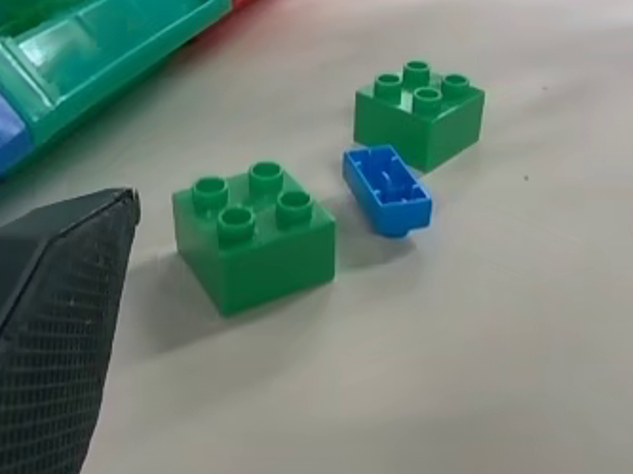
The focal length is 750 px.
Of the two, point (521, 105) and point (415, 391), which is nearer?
point (415, 391)

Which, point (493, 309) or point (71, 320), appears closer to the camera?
point (71, 320)

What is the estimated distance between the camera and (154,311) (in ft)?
0.619

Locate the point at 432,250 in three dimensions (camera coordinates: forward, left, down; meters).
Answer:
(0.207, -0.032, 0.004)

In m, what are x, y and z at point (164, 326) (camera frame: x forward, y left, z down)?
(0.184, 0.037, 0.022)

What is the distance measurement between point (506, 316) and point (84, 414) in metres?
0.125

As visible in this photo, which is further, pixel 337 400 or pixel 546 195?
pixel 546 195

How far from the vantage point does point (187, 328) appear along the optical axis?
0.184 meters

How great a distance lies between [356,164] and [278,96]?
3.14 inches

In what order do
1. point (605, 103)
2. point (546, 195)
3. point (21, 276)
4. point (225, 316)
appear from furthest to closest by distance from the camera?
point (605, 103)
point (546, 195)
point (225, 316)
point (21, 276)

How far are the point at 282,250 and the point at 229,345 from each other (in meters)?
0.026

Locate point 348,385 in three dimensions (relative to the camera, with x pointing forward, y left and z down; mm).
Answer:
(168, -7, 33)

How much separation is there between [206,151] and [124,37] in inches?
1.82

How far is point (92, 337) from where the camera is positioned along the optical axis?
8.6 cm

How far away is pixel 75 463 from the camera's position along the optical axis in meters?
0.082

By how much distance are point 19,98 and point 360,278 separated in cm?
10.2

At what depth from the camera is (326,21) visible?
1.155ft

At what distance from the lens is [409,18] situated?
354 millimetres

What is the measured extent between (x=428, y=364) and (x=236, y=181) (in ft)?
0.233

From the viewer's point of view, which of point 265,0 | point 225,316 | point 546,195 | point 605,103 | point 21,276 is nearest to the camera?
point 21,276

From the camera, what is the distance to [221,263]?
0.583 feet

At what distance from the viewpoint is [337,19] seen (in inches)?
13.94

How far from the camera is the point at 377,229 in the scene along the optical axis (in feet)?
0.687
